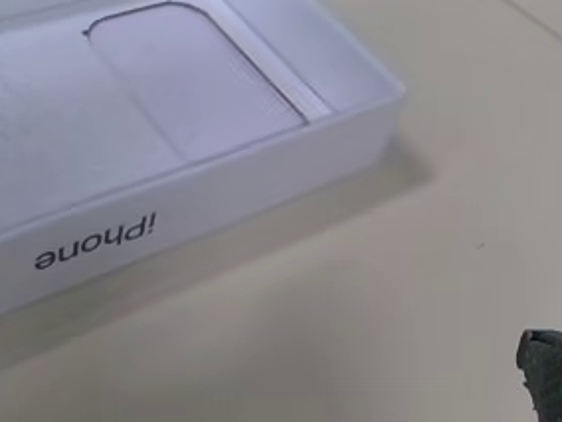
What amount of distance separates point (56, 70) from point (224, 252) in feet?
0.26

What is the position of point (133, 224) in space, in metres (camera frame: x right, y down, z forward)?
(-0.034, 0.003, 0.177)

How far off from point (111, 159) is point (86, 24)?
0.193 ft

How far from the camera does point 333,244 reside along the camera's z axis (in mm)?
206

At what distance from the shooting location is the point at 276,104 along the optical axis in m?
0.24

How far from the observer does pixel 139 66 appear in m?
0.24

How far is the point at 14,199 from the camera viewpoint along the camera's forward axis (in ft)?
0.63

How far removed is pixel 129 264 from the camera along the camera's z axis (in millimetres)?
186

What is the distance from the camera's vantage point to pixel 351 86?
0.767ft

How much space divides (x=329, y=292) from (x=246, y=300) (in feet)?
0.07

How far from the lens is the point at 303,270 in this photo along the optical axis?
0.650ft

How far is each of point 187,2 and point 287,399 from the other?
0.481 feet

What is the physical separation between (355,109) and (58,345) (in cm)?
9.6

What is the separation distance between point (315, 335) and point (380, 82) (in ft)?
0.26

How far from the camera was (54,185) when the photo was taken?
199mm

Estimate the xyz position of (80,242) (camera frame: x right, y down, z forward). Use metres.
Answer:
(-0.044, 0.007, 0.170)

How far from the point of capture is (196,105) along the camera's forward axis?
23.2 cm

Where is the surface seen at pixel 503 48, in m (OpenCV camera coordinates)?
(0.076, -0.055, 0.290)
